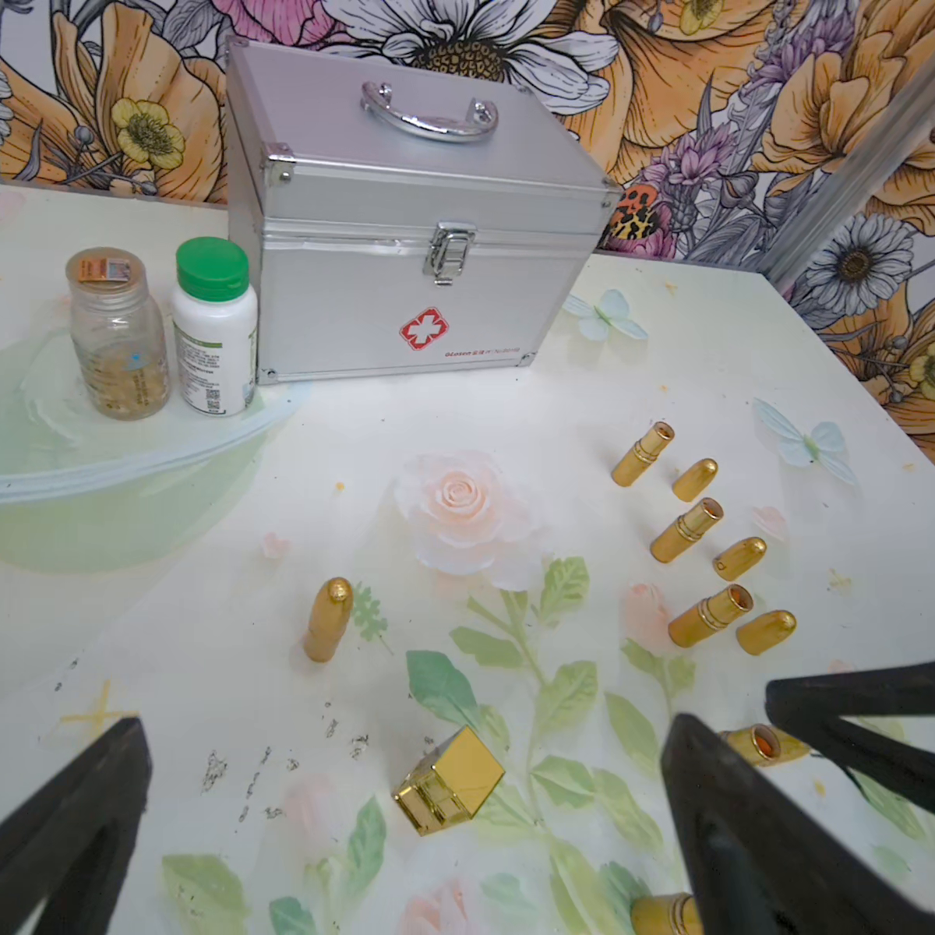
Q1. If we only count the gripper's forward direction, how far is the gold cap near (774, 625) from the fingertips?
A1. 20.5 centimeters

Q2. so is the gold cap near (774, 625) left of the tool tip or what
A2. No

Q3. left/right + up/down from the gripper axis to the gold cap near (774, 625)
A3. 24.5 centimeters right, 17.1 centimeters down

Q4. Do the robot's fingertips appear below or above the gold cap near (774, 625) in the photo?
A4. Below

